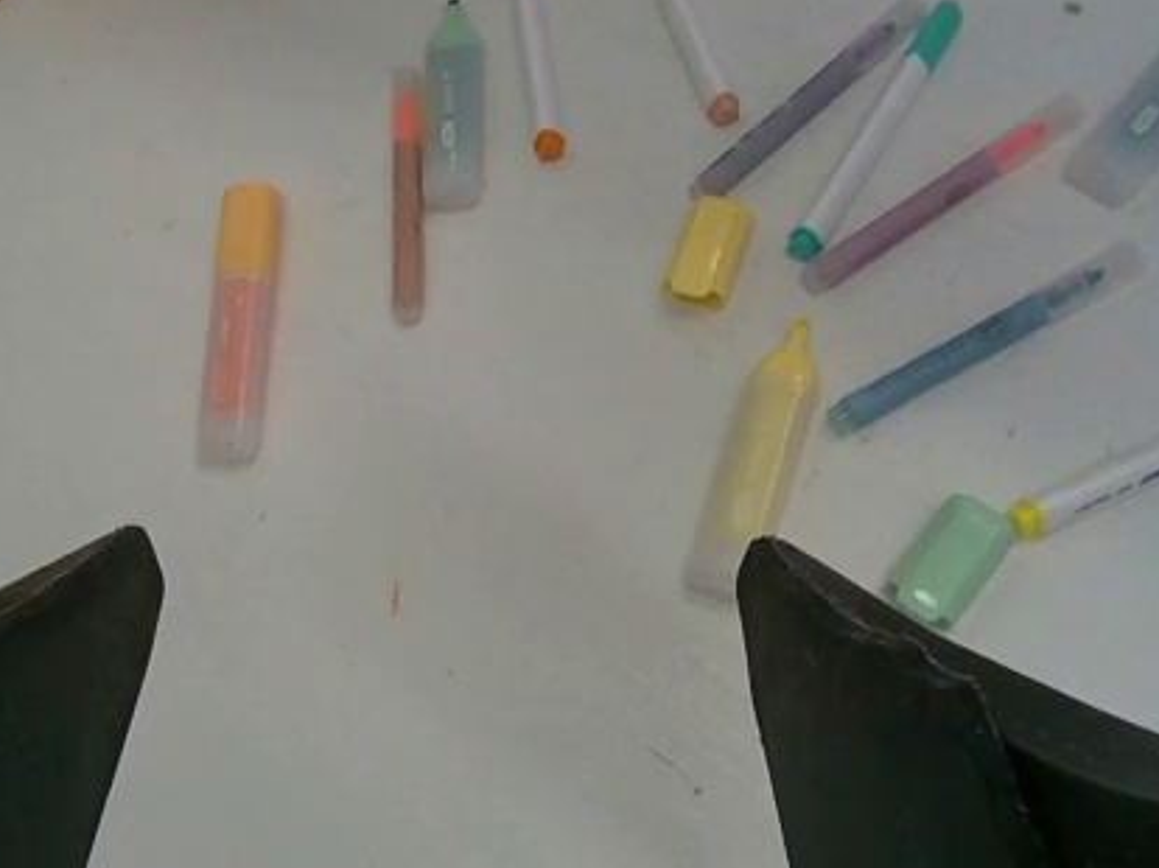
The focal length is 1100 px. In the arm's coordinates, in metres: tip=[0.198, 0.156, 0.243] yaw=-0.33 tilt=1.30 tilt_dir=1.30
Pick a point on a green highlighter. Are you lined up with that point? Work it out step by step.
Green highlighter: pixel (950, 561)
Going straight down, the gripper lands at: (624, 765)
Error right in the image ≈ 0.108 m
Error up in the image ≈ 0.059 m
Image right, in the arm's axes = (cos(yaw), sin(yaw)) = (cos(-0.33), sin(-0.33)) = (0.946, -0.324)
Image up, in the arm's axes = (-sin(yaw), cos(yaw)) = (0.324, 0.946)
Move = error right × image right + error up × image up = 0.108 × (0.946, -0.324) + 0.059 × (0.324, 0.946) = (0.121, 0.021) m
Goal = tip + move = (0.198, 0.156) + (0.121, 0.021) = (0.319, 0.177) m
Length of the move = √(0.121² + 0.021²) = 0.123 m
Lined up (within 0.02 m)? 0.123 ≥ 0.02, so no
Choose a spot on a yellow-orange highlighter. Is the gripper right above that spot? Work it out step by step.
Yellow-orange highlighter: pixel (247, 264)
Going straight down, the gripper lands at: (624, 765)
Error right in the image ≈ -0.140 m
Error up in the image ≈ 0.194 m
Image right, in the arm's axes = (cos(yaw), sin(yaw)) = (cos(-0.33), sin(-0.33)) = (0.946, -0.324)
Image up, in the arm's axes = (-sin(yaw), cos(yaw)) = (0.324, 0.946)
Move = error right × image right + error up × image up = -0.140 × (0.946, -0.324) + 0.194 × (0.324, 0.946) = (-0.070, 0.229) m
Goal = tip + move = (0.198, 0.156) + (-0.070, 0.229) = (0.128, 0.385) m
Length of the move = √((-0.070)² + 0.229²) = 0.239 m
Lined up (within 0.02 m)? 0.239 ≥ 0.02, so no
